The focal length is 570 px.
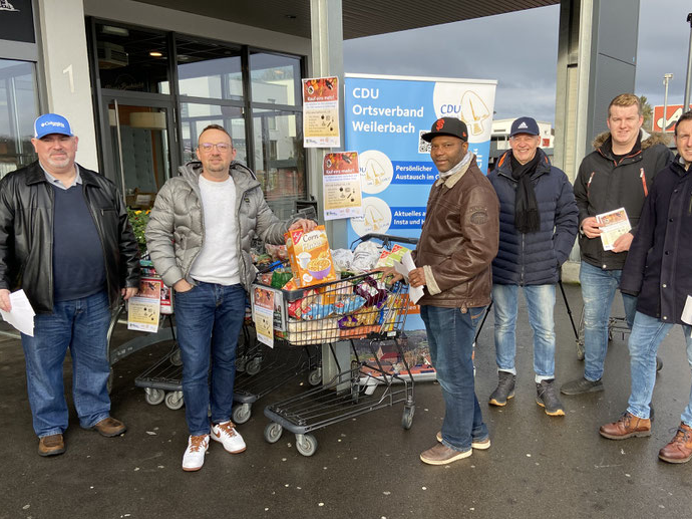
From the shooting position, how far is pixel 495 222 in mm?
3088

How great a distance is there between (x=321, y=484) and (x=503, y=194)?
229 cm

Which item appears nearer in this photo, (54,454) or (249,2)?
(54,454)

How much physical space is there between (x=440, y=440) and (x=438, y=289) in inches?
40.1

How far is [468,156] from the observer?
318 cm

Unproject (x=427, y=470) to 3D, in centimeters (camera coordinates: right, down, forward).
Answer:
(48, 124, 336)

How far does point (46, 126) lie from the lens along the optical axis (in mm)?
3466

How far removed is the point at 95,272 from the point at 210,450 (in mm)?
1354

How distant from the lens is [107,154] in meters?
9.10

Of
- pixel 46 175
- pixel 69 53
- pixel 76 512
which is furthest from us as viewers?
pixel 69 53

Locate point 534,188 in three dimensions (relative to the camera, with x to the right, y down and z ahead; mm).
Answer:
(1319, -499, 3968)

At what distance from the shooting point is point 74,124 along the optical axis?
608 centimetres

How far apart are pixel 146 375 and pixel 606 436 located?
11.3ft

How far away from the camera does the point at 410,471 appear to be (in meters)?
3.36

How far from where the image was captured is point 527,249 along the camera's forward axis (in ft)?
13.1

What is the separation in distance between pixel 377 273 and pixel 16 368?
359 cm

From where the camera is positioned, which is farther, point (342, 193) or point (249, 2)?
point (249, 2)

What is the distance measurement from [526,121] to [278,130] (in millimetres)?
8668

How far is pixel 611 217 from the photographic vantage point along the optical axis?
12.8 ft

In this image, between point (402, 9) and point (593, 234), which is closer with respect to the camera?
point (593, 234)

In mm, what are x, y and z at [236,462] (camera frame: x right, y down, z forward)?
(-664, 1229, 3508)

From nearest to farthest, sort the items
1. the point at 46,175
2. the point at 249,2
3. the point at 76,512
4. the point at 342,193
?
the point at 76,512 < the point at 46,175 < the point at 342,193 < the point at 249,2

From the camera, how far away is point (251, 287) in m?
3.62
